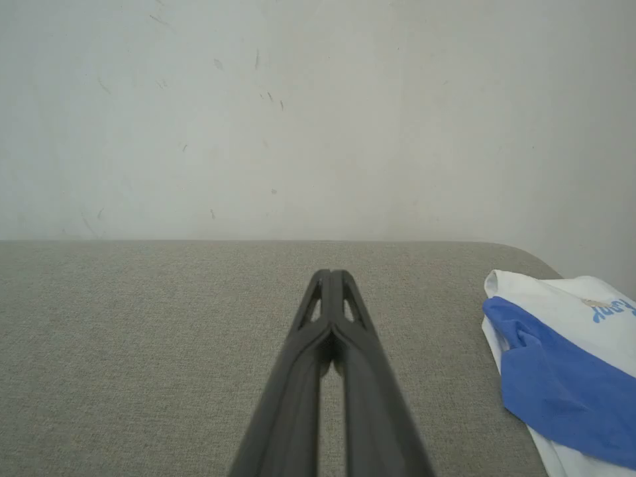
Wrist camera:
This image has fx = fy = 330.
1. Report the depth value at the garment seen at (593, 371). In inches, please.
Maybe 9.4 in.
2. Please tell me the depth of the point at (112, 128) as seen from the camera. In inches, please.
Estimated at 22.3 in.
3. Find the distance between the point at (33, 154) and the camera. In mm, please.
The depth is 596 mm.
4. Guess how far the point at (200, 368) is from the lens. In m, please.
0.265 m from the camera.
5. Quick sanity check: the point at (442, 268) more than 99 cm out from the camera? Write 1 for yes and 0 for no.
0
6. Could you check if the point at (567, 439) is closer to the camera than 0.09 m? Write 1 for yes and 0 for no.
0
